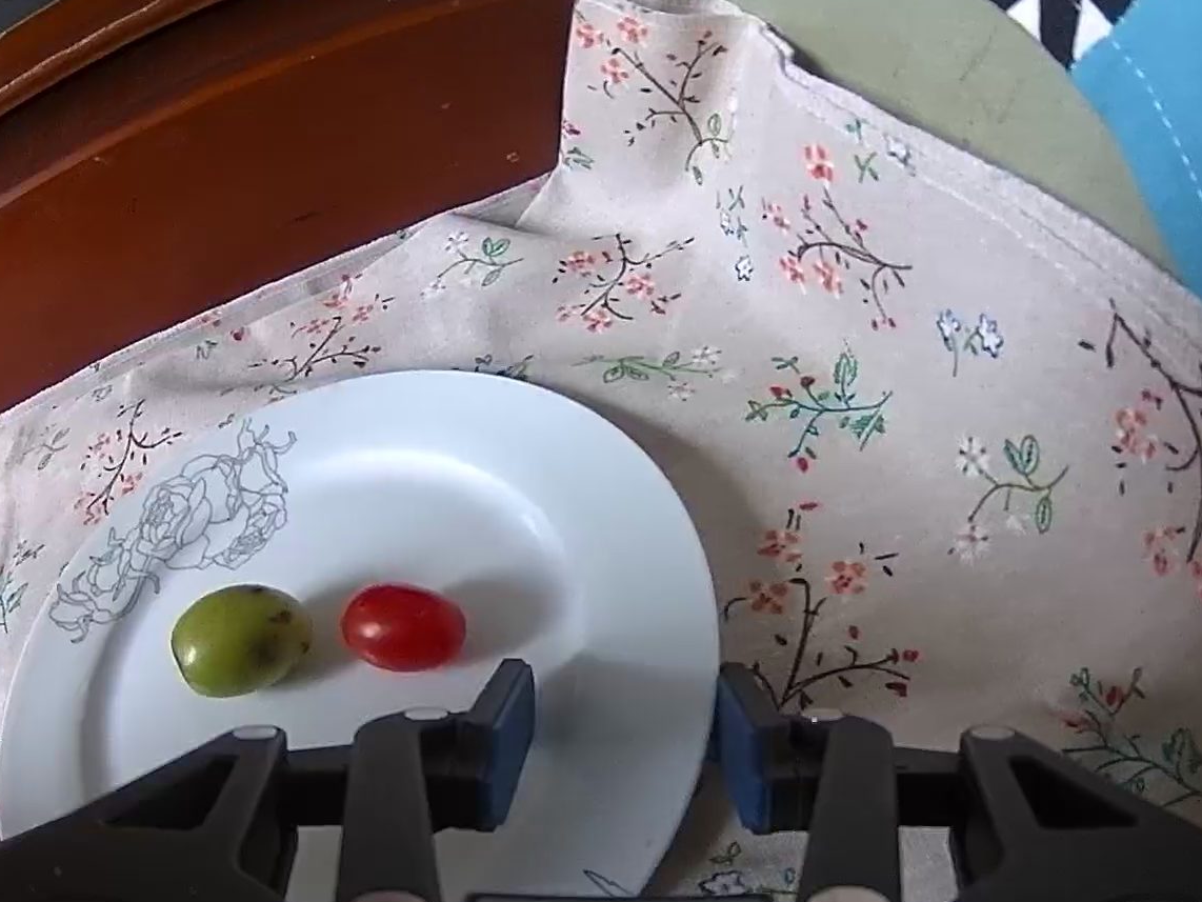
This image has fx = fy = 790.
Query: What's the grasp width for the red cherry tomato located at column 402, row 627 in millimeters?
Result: 21mm
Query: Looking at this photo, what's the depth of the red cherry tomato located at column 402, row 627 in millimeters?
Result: 175mm
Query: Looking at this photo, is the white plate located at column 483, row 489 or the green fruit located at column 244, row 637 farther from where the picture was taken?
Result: the white plate
